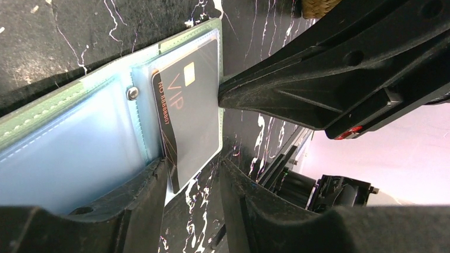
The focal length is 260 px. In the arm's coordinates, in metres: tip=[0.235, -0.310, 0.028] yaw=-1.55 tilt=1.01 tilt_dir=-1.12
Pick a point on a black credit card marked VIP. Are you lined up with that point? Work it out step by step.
Black credit card marked VIP: at (189, 122)
Spot straight below the gripper: (180, 158)
Offset right in the image ≈ 0.010 m
Offset up in the image ≈ 0.020 m
Image right, in the arm's axes = (cos(yaw), sin(yaw)) = (cos(-1.55), sin(-1.55)) = (0.021, -1.000)
Image up, in the arm's axes = (-sin(yaw), cos(yaw)) = (1.000, 0.021)
Move = offset right × image right + offset up × image up = 0.010 × (0.021, -1.000) + 0.020 × (1.000, 0.021) = (0.020, -0.010) m
Goal = tip + move = (0.235, -0.310) + (0.020, -0.010) = (0.255, -0.320) m
Distance to move = √(0.020² + (-0.010)²) = 0.022 m
Lined up (within 0.02 m)? 0.022 ≥ 0.02, so no
